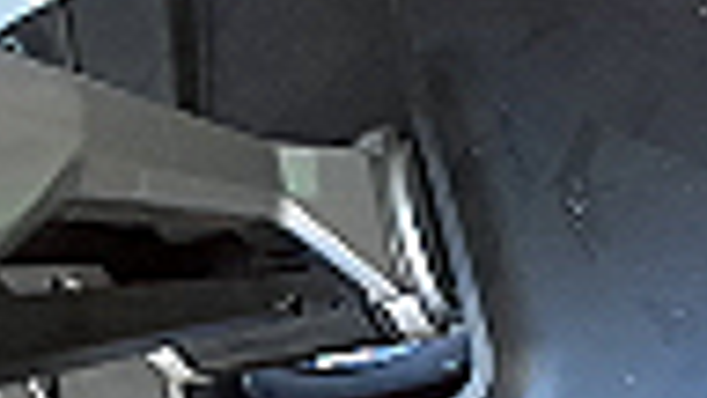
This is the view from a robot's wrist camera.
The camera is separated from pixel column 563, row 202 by 390 millimetres.
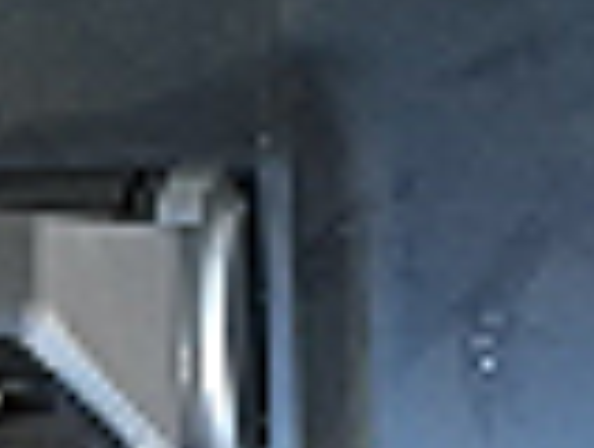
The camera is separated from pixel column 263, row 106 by 435 millimetres.
